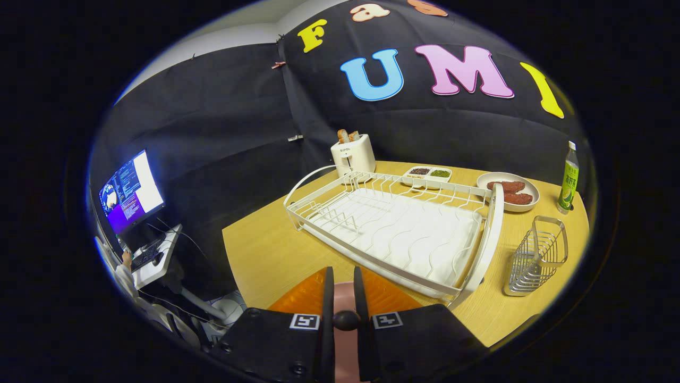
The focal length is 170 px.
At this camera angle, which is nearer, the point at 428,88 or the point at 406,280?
the point at 406,280

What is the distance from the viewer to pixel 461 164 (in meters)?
0.594

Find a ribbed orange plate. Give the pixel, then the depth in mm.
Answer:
[297,298], 91 mm

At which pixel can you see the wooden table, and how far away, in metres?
[255,256], 0.376 metres

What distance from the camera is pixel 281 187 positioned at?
107.3 cm

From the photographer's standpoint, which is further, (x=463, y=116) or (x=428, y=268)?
(x=463, y=116)

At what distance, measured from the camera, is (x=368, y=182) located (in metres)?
0.626

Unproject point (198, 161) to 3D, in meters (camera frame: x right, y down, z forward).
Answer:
(-0.822, -0.237, 0.700)

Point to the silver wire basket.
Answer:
[536, 256]

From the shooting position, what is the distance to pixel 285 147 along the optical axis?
1029mm

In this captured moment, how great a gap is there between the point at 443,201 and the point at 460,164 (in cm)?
36.4

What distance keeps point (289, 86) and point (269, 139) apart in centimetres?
46.9

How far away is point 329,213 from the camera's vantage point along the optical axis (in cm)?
47.0

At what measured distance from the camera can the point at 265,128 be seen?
3.023 ft

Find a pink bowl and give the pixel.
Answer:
(346,355)

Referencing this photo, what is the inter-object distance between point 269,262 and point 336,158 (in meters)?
0.444

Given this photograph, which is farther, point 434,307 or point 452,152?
point 452,152

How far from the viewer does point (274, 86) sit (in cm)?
87.2

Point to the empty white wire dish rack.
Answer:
[393,223]

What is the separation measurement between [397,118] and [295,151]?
2.283ft

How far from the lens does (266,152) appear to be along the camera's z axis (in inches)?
37.82

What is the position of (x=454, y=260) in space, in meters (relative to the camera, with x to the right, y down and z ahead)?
(0.178, 0.115, 0.224)
